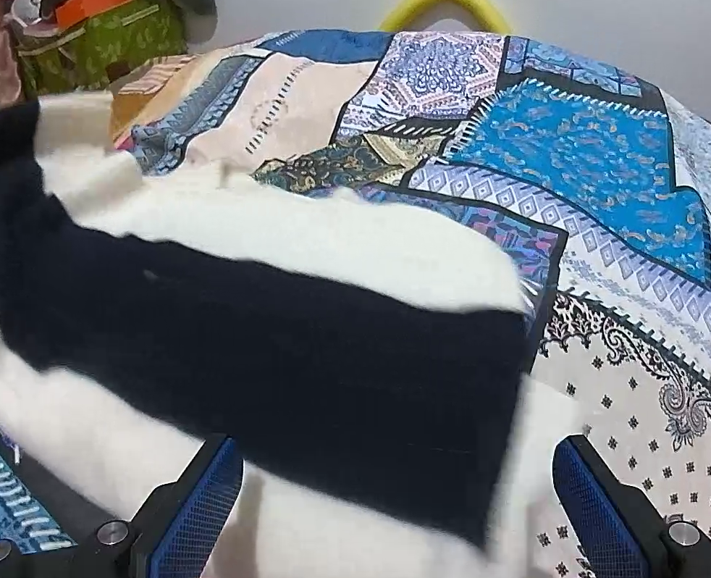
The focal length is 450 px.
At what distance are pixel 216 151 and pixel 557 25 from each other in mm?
1136

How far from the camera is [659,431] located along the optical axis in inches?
7.87

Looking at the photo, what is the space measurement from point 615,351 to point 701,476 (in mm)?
99

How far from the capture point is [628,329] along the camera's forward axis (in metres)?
0.23

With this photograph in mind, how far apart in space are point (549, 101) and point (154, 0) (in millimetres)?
1485

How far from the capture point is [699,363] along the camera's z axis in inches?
8.99

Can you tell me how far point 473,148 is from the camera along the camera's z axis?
0.36 metres

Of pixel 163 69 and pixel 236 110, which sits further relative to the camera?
pixel 163 69

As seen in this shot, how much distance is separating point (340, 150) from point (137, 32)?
4.337ft

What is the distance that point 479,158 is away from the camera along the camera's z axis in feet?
1.14

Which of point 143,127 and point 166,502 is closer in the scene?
point 166,502

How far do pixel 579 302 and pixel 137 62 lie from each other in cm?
159.5

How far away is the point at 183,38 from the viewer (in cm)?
145.3

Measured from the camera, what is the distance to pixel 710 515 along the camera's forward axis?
174mm

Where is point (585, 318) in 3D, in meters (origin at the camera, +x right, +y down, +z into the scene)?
(0.128, 0.015, 0.226)

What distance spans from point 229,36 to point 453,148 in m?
1.48

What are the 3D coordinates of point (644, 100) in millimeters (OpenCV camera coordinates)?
(354, -249, 442)

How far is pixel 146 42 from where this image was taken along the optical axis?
4.208 ft

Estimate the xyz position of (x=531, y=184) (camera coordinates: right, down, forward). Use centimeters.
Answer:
(13.3, -8.3, 32.0)

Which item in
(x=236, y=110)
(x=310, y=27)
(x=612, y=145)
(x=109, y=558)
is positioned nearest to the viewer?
(x=109, y=558)

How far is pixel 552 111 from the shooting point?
45.3cm

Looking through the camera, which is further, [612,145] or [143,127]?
[143,127]

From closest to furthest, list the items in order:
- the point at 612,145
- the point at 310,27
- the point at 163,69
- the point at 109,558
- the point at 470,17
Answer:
the point at 109,558
the point at 612,145
the point at 163,69
the point at 470,17
the point at 310,27
